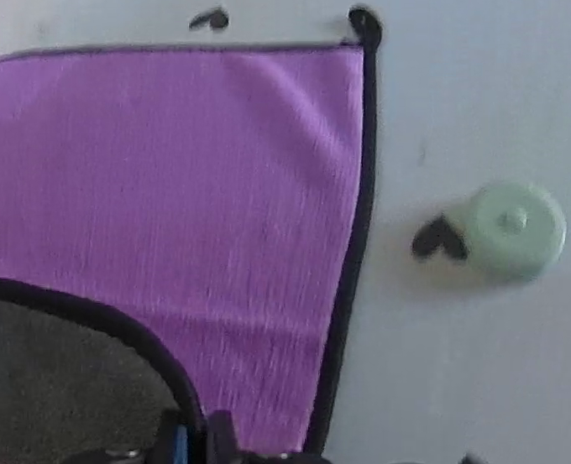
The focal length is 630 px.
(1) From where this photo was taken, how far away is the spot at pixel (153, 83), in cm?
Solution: 37.7 centimetres
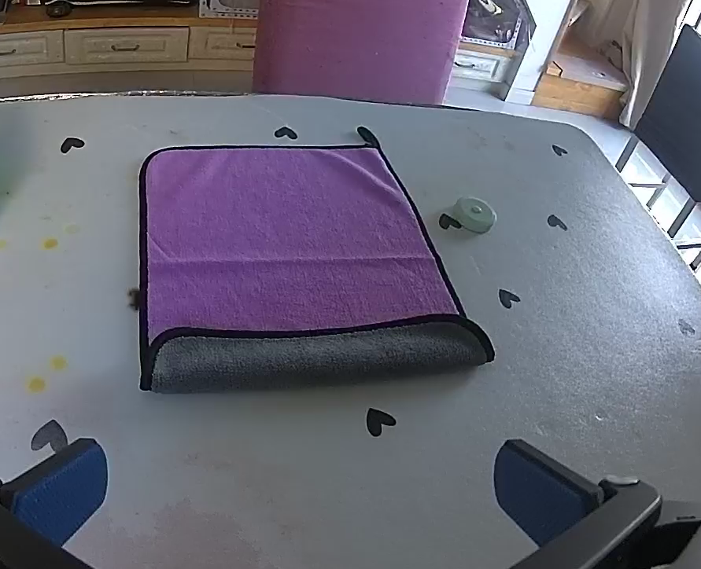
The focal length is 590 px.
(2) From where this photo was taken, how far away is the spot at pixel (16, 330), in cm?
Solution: 43.8 centimetres
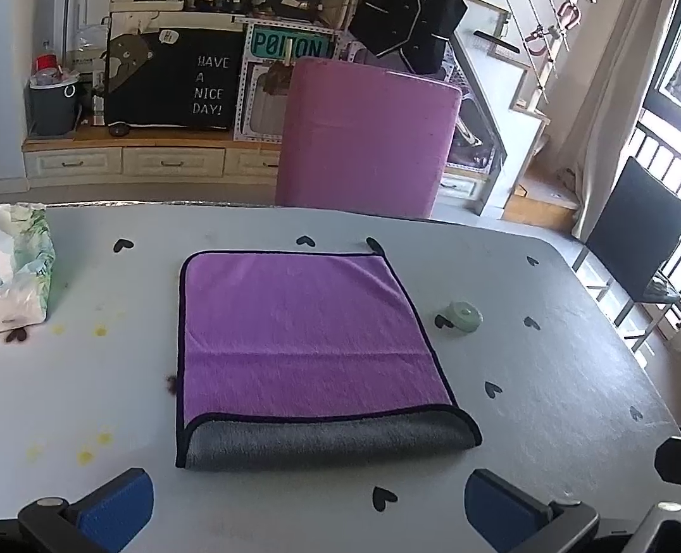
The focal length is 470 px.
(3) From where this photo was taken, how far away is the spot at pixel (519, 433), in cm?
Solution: 50.2 centimetres
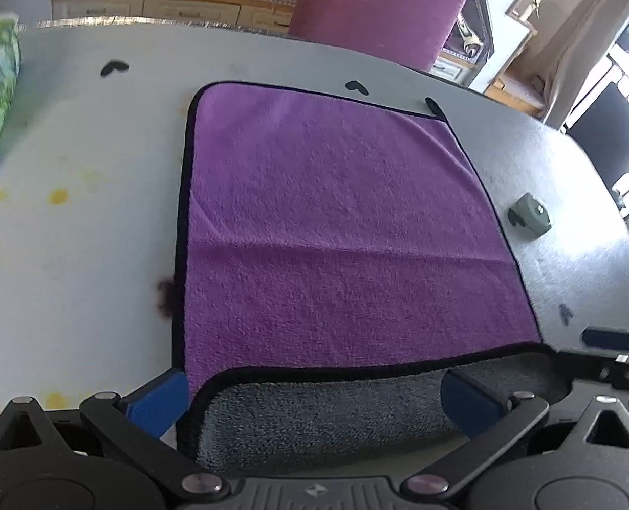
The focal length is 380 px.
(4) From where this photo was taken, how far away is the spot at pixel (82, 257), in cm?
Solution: 20.7 centimetres
